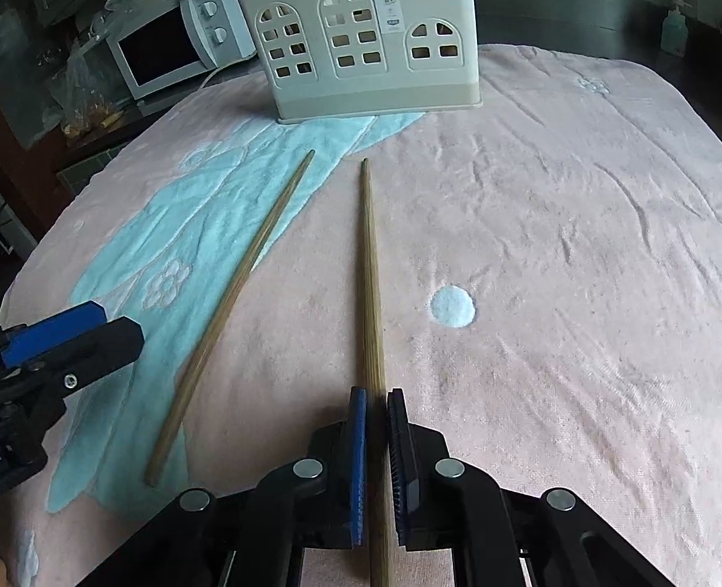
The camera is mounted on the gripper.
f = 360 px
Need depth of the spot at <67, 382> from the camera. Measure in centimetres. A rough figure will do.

It's about 10 centimetres away.

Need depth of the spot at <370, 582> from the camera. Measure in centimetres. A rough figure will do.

It's about 9 centimetres away.

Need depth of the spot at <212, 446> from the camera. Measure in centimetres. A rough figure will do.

It's about 13 centimetres away.

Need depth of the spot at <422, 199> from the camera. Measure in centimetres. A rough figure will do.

It's about 20 centimetres away.

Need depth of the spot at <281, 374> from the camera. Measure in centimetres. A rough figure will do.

It's about 15 centimetres away.

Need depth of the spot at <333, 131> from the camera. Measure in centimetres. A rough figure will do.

It's about 28 centimetres away.

